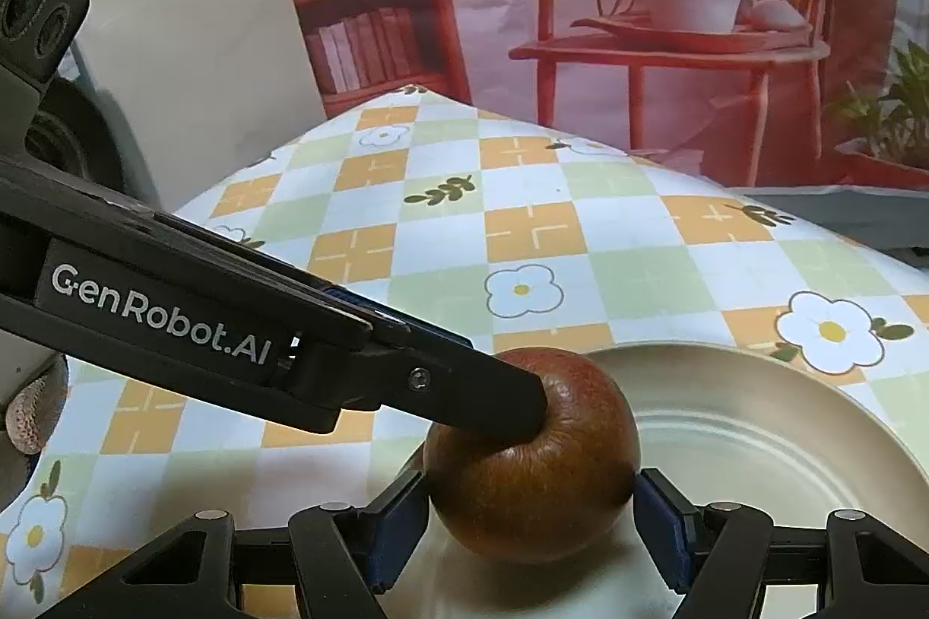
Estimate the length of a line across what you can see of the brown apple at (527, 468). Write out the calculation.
Physical size ≈ 5.6 cm
Edge pixels: (460, 541), (611, 379)
Size in the image = sqrt((611 - 460)^2 + (541 - 379)^2) = 221 px
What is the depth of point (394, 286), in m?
0.300
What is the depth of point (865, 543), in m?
0.077
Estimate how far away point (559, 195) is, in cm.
34.8
